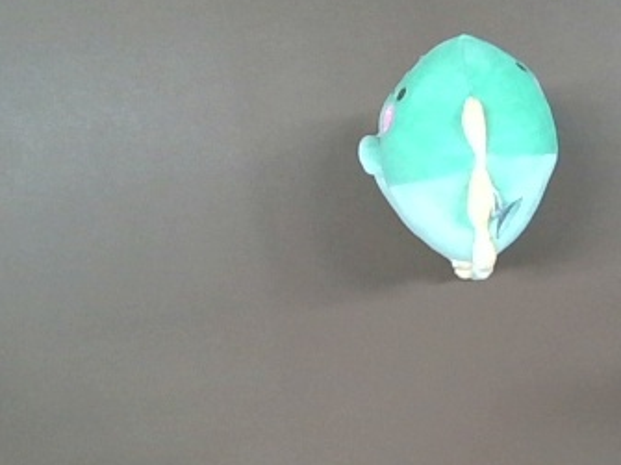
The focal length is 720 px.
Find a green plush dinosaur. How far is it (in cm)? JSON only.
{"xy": [468, 156], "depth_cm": 38.3}
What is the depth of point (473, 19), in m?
0.544
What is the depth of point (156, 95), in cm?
55.5
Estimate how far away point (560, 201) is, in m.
0.569
